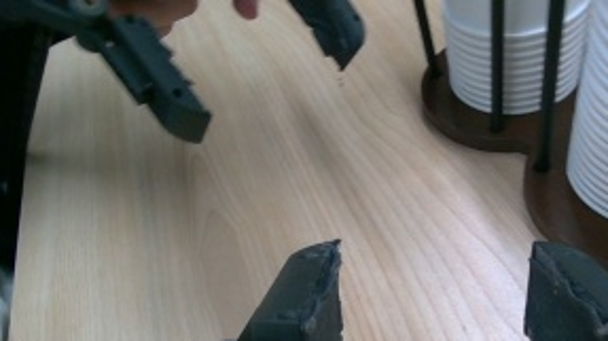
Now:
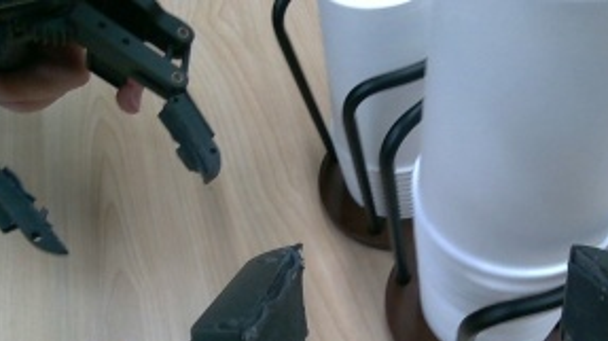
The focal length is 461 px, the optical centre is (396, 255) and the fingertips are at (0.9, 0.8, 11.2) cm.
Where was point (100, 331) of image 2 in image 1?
[196, 271]
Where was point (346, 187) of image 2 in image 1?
[454, 95]
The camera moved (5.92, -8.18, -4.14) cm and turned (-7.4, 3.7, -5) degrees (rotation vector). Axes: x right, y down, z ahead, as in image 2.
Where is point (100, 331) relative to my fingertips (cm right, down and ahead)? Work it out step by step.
Same point in image 1: (196, 271)
Lens distortion: small
With the camera's turn undone = (196, 271) rotated by (7.4, -3.7, 5) degrees = (160, 191)
Shift in y = 191 - 331 = -140 px
Pixels from centre = 191 - 255 = -64 px
Depth = (focal length · move down - pixels from centre · move ahead) / shift = (461 · (-8.18) - (-64) · (-4.14)) / (-140) = (-3770.98 - 264.96) / (-140) = -4035.94 / (-140) = 28.8 cm
Right of the camera = (x - centre x) · depth / focal length = (100 - 396) · 28.8 / 461 = -18.5 cm
Down from the camera = (y - centre y) · depth / focal length = (331 - 255) · 28.8 / 461 = 4.7 cm
From the fingertips = (right, down, depth) - fingertips = (-18.5, 4.7, 28.8) - (0.9, 0.8, 11.2) = (-19.4, 3.9, 17.6) cm
Between the fingers? no
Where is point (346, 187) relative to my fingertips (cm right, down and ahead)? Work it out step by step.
Same point in image 1: (454, 95)
Lens distortion: small
With the camera's turn undone = (454, 95) rotated by (7.4, -3.7, 5) degrees = (443, 31)
Shift in y = 31 - 187 = -156 px
Pixels from centre = 31 - 255 = -224 px
Depth = (focal length · move down - pixels from centre · move ahead) / shift = (461 · (-8.18) - (-224) · (-4.14)) / (-156) = (-3770.98 - 927.36) / (-156) = -4698.34 / (-156) = 30.1 cm
Right of the camera = (x - centre x) · depth / focal length = (346 - 396) · 30.1 / 461 = -3.3 cm
Down from the camera = (y - centre y) · depth / focal length = (187 - 255) · 30.1 / 461 = -4.4 cm
From the fingertips = (right, down, depth) - fingertips = (-3.3, -4.4, 30.1) - (0.9, 0.8, 11.2) = (-4.2, -5.2, 18.9) cm
Between the fingers? no
